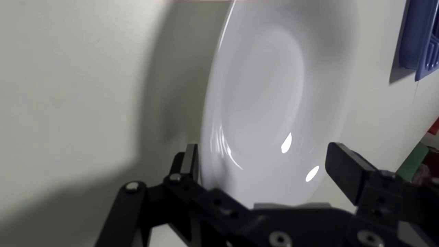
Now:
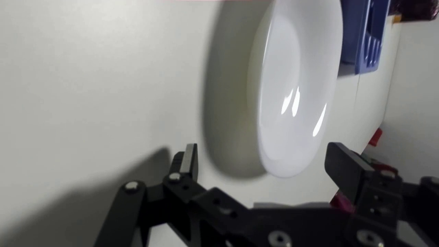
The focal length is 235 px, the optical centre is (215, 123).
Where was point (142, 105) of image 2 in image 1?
[288, 133]
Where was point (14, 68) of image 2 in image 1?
[257, 128]
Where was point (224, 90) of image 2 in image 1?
hidden
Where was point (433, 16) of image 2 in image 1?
out of view
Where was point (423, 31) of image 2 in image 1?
out of view
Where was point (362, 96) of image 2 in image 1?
[422, 89]
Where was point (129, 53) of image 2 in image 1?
[286, 109]
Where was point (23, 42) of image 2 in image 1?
[260, 117]
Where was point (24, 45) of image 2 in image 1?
[260, 118]
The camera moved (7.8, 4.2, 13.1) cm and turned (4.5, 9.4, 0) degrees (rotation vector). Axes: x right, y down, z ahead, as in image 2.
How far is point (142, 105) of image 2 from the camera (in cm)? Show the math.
Same point in image 1: (288, 133)
Lens distortion: small
With the camera's turn undone = (288, 133) rotated by (-4.5, -9.4, 0) degrees = (248, 151)
Shift in x = 248 - 142 = 106 px
Pixels from centre = 248 - 215 = 33 px
Depth = (focal length · move right - pixels from centre · move ahead) / shift = (235 · 7.8 - 33 · 13.1) / 106 = (1833 - 432.3) / 106 = 1400.7 / 106 = 13.2 cm
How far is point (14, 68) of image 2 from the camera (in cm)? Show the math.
Same point in image 1: (257, 128)
Lens distortion: small
With the camera's turn undone = (257, 128) rotated by (-4.5, -9.4, 0) degrees = (218, 146)
Shift in x = 218 - 14 = 204 px
Pixels from centre = 218 - 215 = 3 px
Depth = (focal length · move right - pixels from centre · move ahead) / shift = (235 · 7.8 - 3 · 13.1) / 204 = (1833 - 39.3) / 204 = 1793.7 / 204 = 8.8 cm
